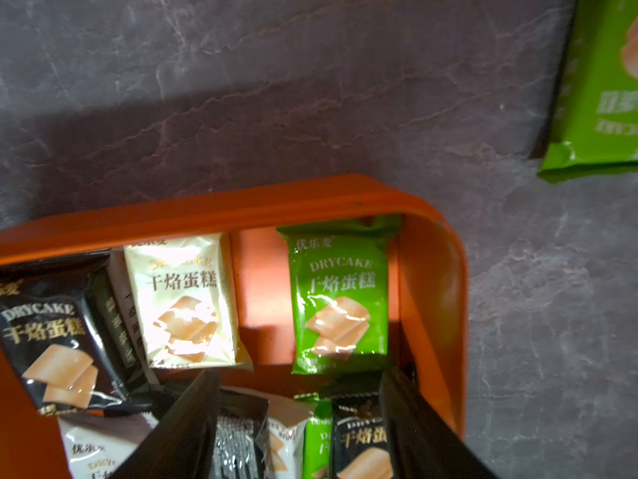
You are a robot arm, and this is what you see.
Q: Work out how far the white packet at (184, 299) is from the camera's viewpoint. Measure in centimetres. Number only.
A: 11.6
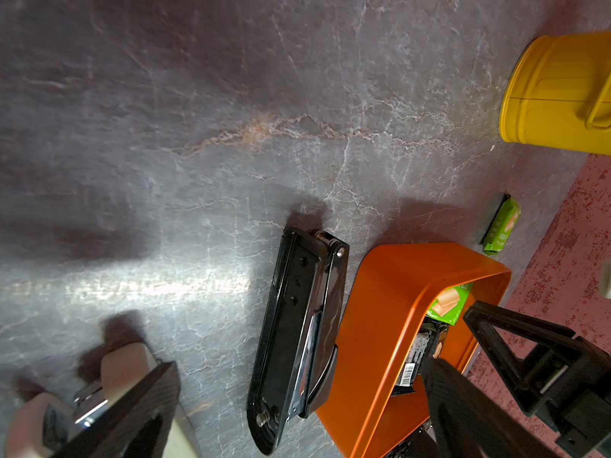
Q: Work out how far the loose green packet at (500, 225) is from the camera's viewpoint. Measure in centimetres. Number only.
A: 34.9
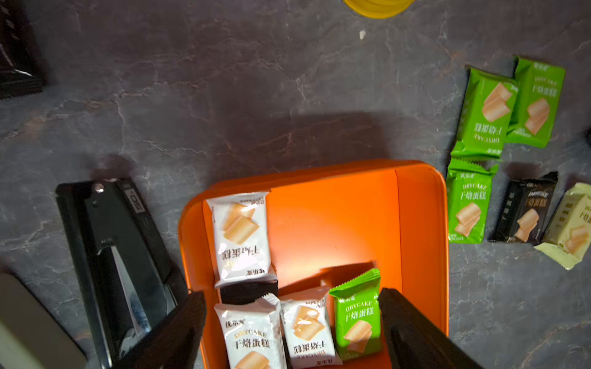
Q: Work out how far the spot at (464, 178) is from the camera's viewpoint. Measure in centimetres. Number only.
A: 20.0
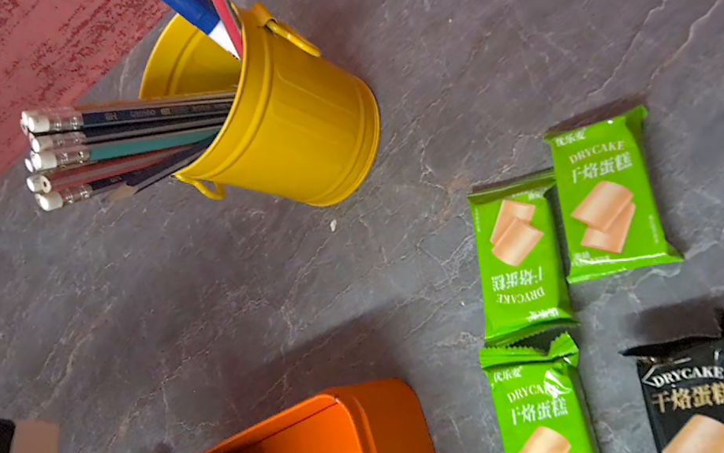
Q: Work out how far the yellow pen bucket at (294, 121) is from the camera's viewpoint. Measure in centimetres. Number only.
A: 30.1
